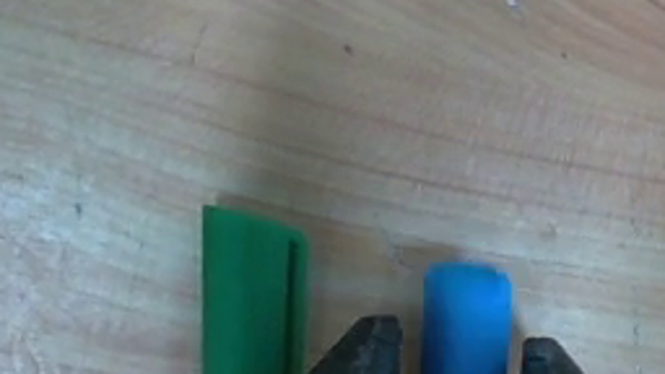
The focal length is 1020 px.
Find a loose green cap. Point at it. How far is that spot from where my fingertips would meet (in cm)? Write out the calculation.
Where the fingertips would meet: at (455, 356), depth ≈ 14.9 cm
Loose green cap: at (248, 323), depth ≈ 13.9 cm
Ahead = object depth - fingertip depth = 13.9 - 14.9 = -1.0 cm
Right of the fingertips ≈ -2.8 cm
Down from the fingertips ≈ -0.6 cm
Distance = √(ahead² + right² + down²) = √((-1.0)² + (-2.8)² + (-0.6)²) = 3.0 cm
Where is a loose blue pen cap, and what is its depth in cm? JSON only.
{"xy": [463, 372], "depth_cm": 14.2}
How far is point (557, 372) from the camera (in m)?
0.123
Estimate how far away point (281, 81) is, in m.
0.146
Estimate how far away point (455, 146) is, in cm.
15.2
